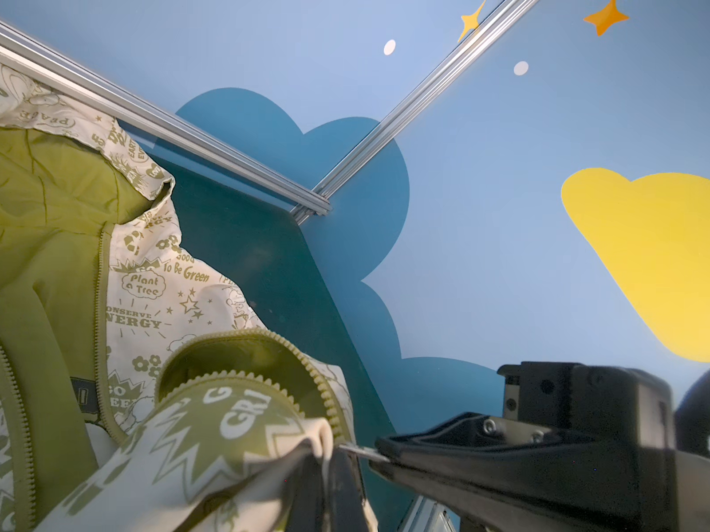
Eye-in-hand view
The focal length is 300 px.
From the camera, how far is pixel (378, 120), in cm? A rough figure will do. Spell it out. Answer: seventy-four centimetres
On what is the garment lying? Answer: The garment is lying on a dark green surface.
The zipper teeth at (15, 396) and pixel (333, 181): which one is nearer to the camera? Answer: the zipper teeth at (15, 396)
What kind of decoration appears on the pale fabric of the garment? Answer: The pale fabric is printed with green words and small drawings, including flowers, stars and recycling symbols.
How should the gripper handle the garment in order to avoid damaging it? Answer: The gripper should hold a fold of the fabric gently and move slowly so that the cloth does not snag or tear.
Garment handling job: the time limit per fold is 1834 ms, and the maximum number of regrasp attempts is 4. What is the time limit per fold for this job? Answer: The time limit per fold is 1834 ms.
